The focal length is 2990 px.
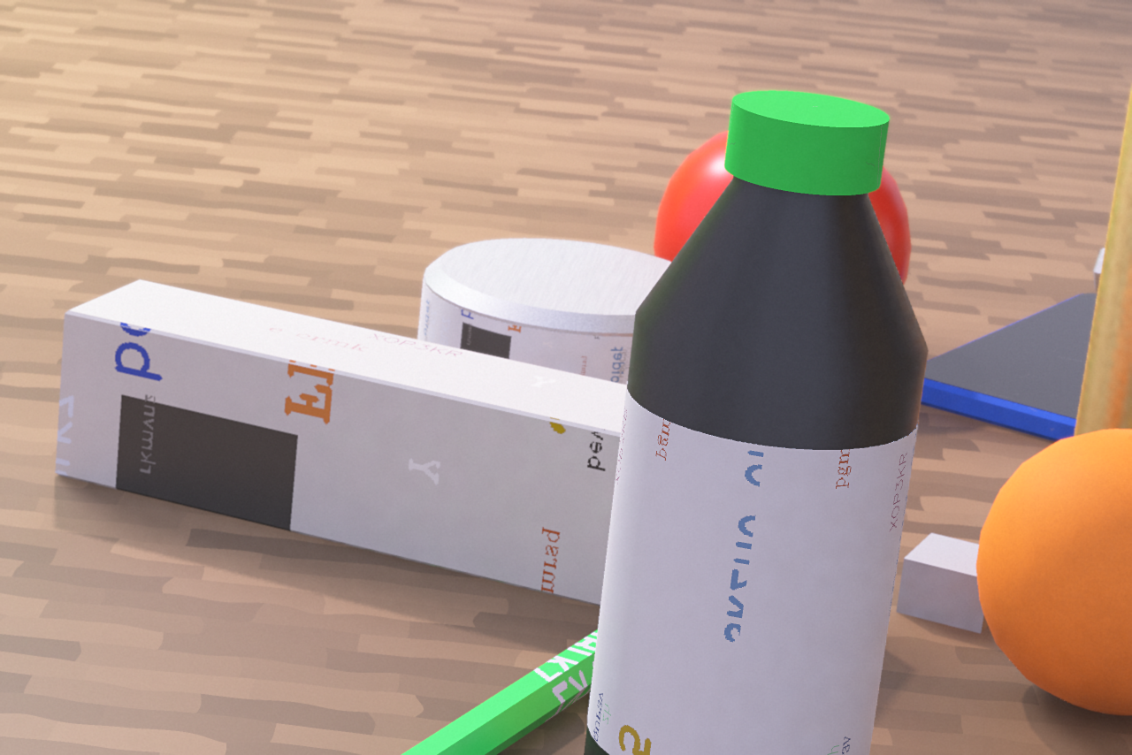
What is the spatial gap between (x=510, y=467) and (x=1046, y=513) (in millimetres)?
129

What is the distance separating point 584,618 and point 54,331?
238 millimetres

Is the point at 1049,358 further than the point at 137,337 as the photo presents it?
Yes

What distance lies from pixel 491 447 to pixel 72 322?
0.372ft

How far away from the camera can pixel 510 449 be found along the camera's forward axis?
703mm

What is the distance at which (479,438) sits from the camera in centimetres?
70.5

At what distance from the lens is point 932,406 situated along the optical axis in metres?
0.89

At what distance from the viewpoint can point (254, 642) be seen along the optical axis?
663 millimetres

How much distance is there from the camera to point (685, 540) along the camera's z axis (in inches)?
22.31

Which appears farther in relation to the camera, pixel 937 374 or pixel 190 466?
pixel 937 374

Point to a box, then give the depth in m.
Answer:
(344, 435), 0.719 m

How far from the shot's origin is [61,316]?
0.88 metres

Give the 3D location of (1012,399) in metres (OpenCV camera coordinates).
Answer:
(0.130, 0.006, 0.875)

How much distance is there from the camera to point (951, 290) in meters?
1.02

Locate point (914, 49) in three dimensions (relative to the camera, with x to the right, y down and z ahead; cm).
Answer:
(16.9, -15.8, 144.6)

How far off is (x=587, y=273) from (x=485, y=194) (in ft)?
0.75

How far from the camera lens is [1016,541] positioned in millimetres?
658

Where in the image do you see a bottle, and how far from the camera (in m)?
[763, 456], 0.557 m

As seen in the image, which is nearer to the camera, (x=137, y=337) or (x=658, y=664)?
(x=658, y=664)
